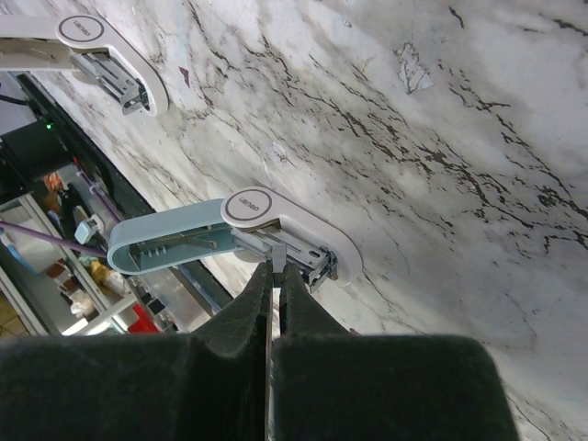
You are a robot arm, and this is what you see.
Question: I need the actual distance from point [362, 91] to point [489, 104], not the on-screen one. A rough figure will do. Write numbers in words.
Answer: three centimetres

Question: What's the camera depth reading for point [442, 296]? A rough figure will do. Write numbers in words.
Answer: twelve centimetres

Question: What's the distance to point [362, 91] from the camera position? A rough figure will do. Write numbers in words.
Answer: ten centimetres

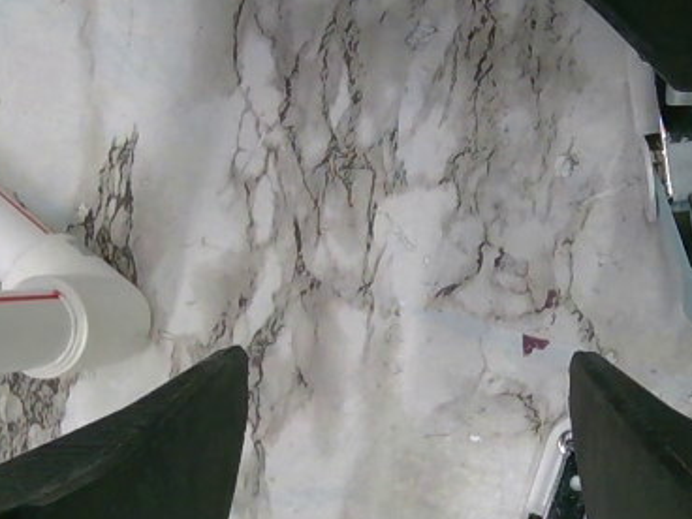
Question: I need the actual distance from point [666, 25] to point [98, 506], not the on-screen one. A rough figure will do. Write numbers in words.
Answer: seventeen centimetres

Question: What's the camera depth reading for point [98, 234]? A rough figure will do. Write numbers in words.
Answer: thirty centimetres

Question: What's the distance to point [666, 25] from the camera position? A rough figure will do. Write numbers in words.
Answer: eighteen centimetres

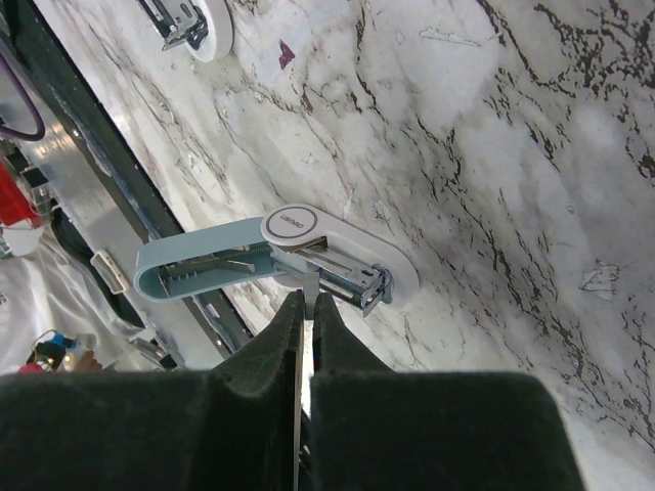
Question: I need the actual distance from point [490, 178] to point [231, 343], not the on-screen one. A rough figure will do. Write numbers in words.
Answer: thirty-five centimetres

Question: What's the camera depth reading for point [231, 343]? A rough figure will do. Write numbers in words.
Answer: forty centimetres

Question: What's the distance to point [182, 26] from the camera position? A rough figure will do. Write numbers in words.
Answer: fourteen centimetres

